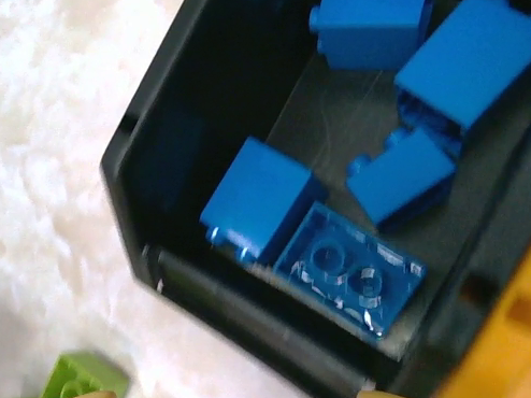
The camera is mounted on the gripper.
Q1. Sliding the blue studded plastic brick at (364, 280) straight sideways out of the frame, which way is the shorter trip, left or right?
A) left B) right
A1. B

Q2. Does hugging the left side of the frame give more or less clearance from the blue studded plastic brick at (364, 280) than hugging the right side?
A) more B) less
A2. A

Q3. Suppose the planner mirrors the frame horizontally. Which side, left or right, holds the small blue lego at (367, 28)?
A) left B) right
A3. A

